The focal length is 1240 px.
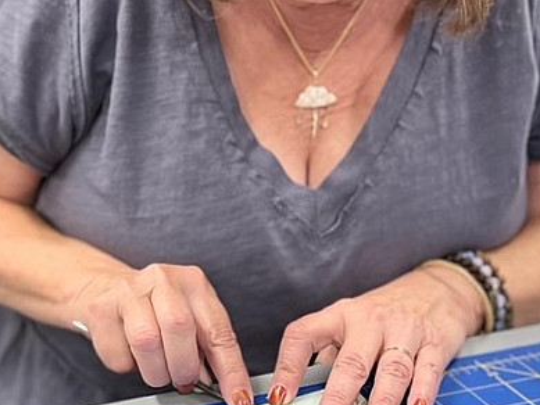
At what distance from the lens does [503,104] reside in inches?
44.9

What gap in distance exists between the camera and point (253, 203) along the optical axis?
1076 millimetres

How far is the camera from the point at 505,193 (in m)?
1.17

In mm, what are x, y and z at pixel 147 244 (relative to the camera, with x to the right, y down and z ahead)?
(-108, 37, 1086)

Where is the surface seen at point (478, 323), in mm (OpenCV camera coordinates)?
(186, 109, 1116)

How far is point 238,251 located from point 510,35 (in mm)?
313

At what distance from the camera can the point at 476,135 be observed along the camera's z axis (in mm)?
1137

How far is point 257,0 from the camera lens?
110 cm

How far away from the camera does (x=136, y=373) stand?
1.12 m

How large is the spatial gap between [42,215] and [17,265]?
89mm

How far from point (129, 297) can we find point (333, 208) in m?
0.23

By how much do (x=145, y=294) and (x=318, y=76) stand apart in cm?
29

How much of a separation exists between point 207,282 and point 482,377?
241 mm

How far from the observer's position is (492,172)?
1152mm

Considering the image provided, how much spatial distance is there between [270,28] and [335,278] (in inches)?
9.1

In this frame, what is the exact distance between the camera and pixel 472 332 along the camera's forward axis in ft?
3.62

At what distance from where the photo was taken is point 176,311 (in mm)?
928

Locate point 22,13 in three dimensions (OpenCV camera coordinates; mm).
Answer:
(-211, -162, 1051)

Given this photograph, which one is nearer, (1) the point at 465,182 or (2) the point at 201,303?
(2) the point at 201,303
